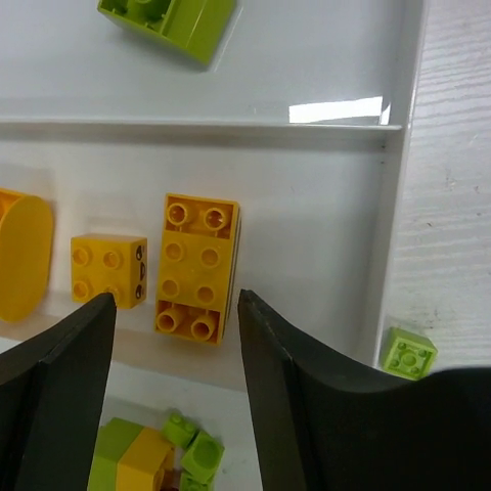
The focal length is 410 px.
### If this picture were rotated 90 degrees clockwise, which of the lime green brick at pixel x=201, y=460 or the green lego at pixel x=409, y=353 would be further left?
the lime green brick

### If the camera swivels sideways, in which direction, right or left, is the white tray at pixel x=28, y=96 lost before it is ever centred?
right

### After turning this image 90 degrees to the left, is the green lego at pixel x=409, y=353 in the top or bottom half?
top

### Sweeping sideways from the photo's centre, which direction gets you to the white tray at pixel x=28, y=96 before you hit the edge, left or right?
left

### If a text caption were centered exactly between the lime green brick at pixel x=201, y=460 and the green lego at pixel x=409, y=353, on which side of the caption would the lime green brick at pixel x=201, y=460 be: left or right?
left

